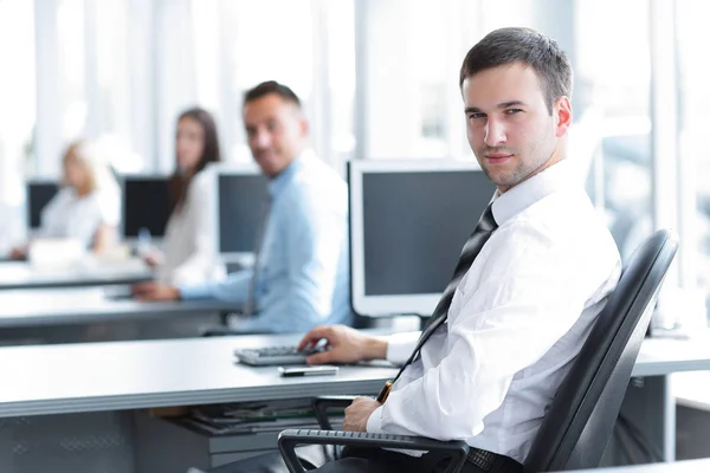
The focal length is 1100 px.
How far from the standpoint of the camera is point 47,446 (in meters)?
2.75

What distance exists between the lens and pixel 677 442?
303 centimetres

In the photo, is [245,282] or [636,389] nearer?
[636,389]

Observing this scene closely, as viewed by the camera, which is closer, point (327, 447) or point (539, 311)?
point (539, 311)

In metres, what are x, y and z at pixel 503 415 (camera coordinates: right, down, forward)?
(0.27, 0.32, 2.00)

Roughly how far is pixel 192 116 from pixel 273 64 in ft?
8.96

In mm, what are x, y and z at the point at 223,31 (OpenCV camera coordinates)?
(-1089, -1695, 9102)

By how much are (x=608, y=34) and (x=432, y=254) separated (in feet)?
4.94

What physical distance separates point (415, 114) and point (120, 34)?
6.15 meters

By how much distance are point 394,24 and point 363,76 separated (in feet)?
0.93

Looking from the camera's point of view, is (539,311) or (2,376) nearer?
(539,311)

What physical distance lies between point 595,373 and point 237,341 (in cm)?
153

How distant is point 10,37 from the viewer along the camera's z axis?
10.5m

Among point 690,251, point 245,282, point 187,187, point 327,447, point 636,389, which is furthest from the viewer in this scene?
point 187,187

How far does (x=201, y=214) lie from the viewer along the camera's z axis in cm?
496

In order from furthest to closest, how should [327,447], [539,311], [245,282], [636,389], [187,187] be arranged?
[187,187], [245,282], [636,389], [327,447], [539,311]

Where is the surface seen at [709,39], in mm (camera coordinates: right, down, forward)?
(1165, -648, 3625)

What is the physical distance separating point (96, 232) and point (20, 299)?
2642 millimetres

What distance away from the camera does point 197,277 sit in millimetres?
4867

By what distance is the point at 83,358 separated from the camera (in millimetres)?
2848

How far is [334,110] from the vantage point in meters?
6.92

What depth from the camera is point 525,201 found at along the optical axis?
213cm

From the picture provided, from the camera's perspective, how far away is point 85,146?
732 cm
